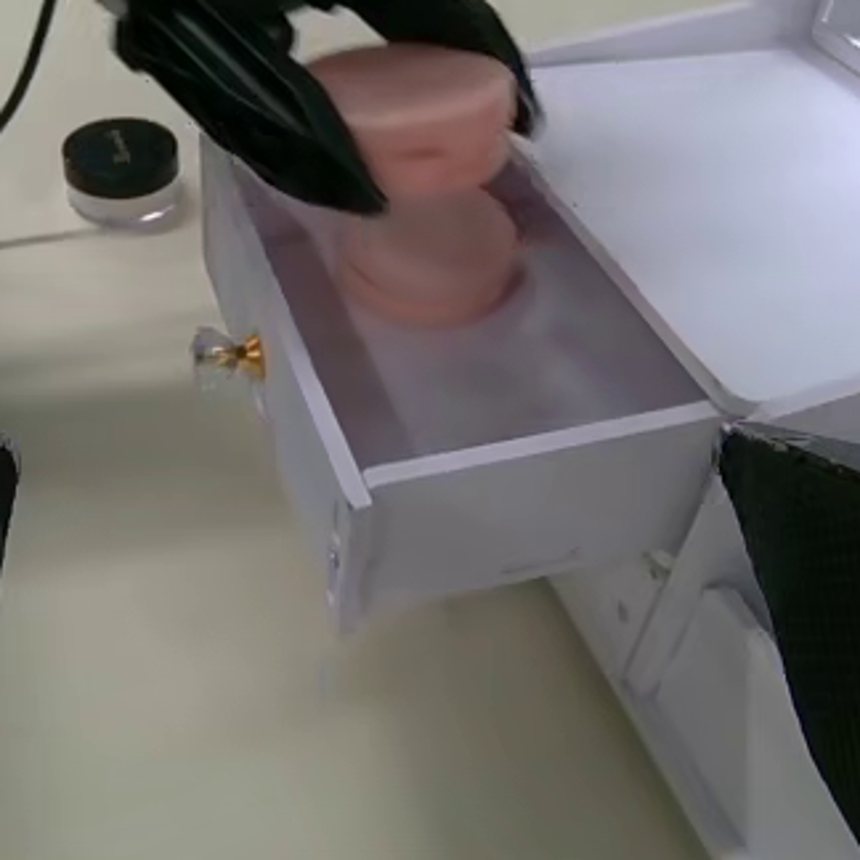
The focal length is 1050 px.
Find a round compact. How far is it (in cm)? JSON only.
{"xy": [120, 163], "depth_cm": 47.3}
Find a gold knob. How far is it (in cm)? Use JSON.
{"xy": [218, 357], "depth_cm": 28.5}
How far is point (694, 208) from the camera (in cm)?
27.9
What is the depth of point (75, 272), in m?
0.45
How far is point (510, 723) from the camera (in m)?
0.30
